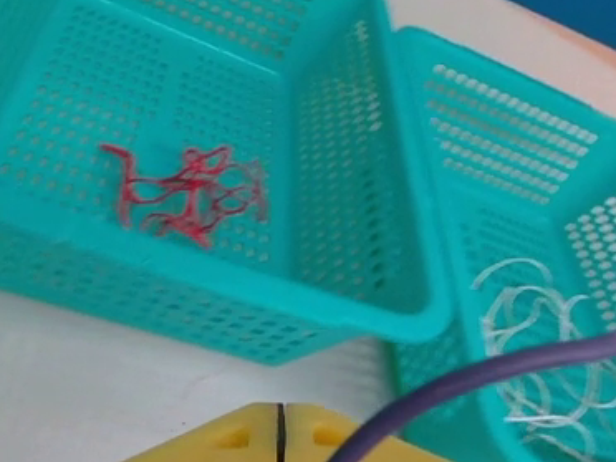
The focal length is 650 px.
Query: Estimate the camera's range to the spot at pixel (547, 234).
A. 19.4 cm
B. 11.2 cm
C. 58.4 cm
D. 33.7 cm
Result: C
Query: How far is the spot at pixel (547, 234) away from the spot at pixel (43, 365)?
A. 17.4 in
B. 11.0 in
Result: A
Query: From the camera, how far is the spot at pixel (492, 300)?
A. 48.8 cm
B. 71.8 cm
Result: A
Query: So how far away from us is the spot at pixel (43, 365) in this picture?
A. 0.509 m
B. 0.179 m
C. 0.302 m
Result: C
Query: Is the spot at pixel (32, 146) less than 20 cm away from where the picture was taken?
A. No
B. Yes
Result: A
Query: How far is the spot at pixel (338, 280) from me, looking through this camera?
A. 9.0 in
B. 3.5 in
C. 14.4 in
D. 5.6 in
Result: C
